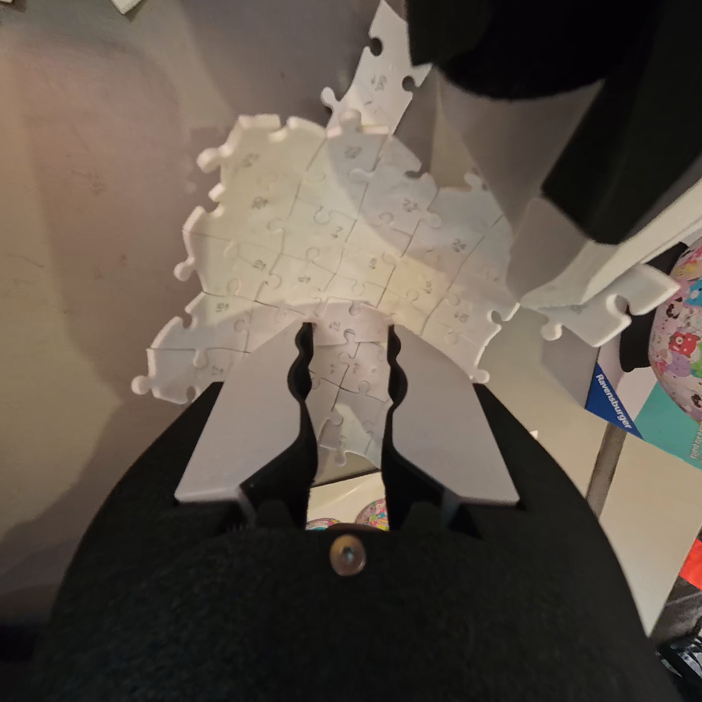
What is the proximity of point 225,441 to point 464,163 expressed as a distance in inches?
6.27

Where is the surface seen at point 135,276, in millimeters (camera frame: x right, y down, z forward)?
(-93, -32, 127)

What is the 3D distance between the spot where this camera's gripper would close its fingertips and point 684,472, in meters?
0.364

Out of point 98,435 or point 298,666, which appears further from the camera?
point 98,435

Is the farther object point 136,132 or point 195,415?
point 136,132

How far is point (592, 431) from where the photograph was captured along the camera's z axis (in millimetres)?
229

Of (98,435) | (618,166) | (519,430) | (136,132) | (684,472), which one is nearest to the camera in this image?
(618,166)

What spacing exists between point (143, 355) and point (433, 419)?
0.134m

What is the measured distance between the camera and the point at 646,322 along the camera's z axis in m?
0.173

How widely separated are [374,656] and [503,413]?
0.204 ft

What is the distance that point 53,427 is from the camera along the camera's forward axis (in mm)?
138

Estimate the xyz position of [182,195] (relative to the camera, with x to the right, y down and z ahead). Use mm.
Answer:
(-70, -64, 122)

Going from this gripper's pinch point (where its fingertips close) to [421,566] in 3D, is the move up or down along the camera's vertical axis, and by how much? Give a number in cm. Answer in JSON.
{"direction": "down", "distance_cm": 4.5}

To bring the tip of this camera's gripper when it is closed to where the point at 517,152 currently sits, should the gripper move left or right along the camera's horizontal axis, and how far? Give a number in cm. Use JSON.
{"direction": "right", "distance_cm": 3.0}

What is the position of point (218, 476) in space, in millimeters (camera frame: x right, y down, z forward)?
(-29, 28, 65)

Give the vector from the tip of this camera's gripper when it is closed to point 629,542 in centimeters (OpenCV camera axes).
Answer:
(28.0, 20.2, 15.2)

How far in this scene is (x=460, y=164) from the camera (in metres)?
0.143

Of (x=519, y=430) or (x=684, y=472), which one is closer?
(x=519, y=430)

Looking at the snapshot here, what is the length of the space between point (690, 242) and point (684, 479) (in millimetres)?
263

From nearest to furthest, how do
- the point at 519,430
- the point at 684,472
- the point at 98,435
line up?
the point at 519,430, the point at 98,435, the point at 684,472

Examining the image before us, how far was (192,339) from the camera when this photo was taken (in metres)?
0.102

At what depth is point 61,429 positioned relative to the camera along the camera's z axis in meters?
0.139

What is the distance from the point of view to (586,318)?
0.264 ft

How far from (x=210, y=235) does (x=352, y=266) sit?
52 mm

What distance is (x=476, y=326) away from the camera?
0.382 feet

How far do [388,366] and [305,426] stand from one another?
0.069 m

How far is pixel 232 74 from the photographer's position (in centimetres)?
11.3
